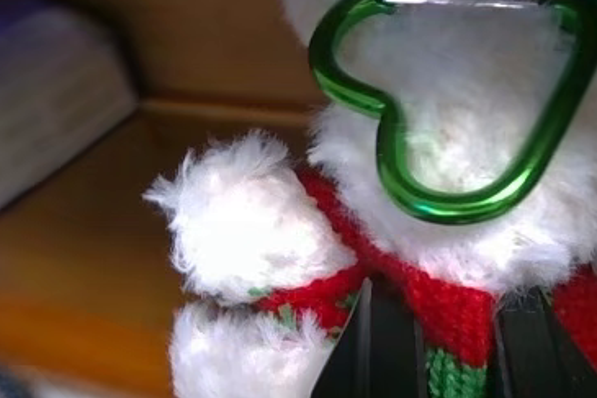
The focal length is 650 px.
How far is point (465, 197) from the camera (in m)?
0.081
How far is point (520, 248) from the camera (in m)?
0.087
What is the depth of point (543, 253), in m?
0.088
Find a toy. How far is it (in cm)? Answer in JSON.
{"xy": [278, 238], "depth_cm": 10.2}
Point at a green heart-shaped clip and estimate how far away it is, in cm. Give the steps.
Location: (478, 205)
Opposite edges: (336, 100), (575, 111)
Size in pixels = √((575 − 336)² + (111 − 100)²) = 239 px
Actual size ≈ 3.2 cm
Depth = focal length × actual size ÷ size in pixels = 650 × 3.2 ÷ 239 = 8.7 cm
